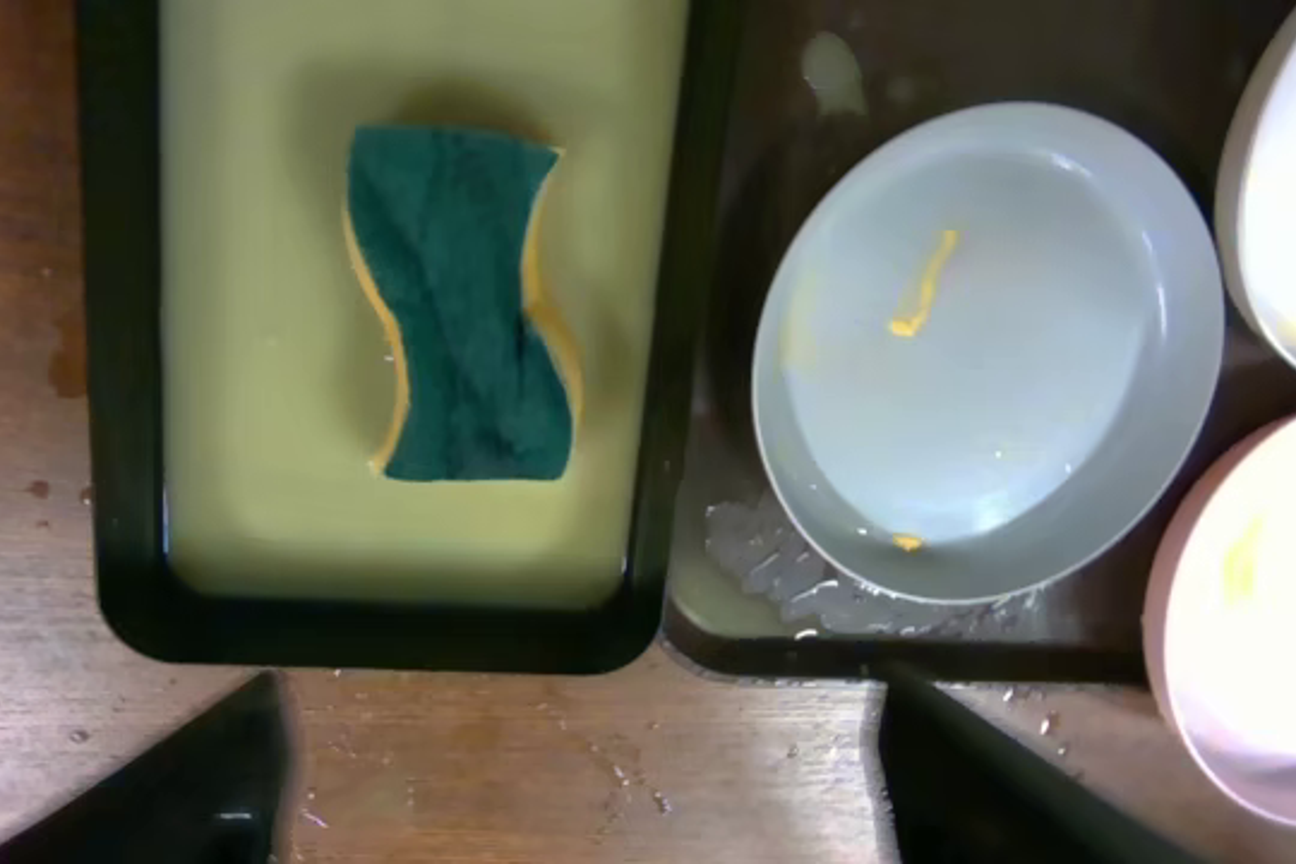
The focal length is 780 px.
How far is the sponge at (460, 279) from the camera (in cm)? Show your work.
Real size: about 11.3 cm
Edge pixels: (445, 127), (480, 478)
Apparent size = sqrt((480 - 445)^2 + (478 - 127)^2) = 353 px
Distance = focal length * real size / apparent size = 780 * 11.3 / 353 = 25.0 cm
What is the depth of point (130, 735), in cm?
30.3
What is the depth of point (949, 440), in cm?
31.9
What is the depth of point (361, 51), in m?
0.261
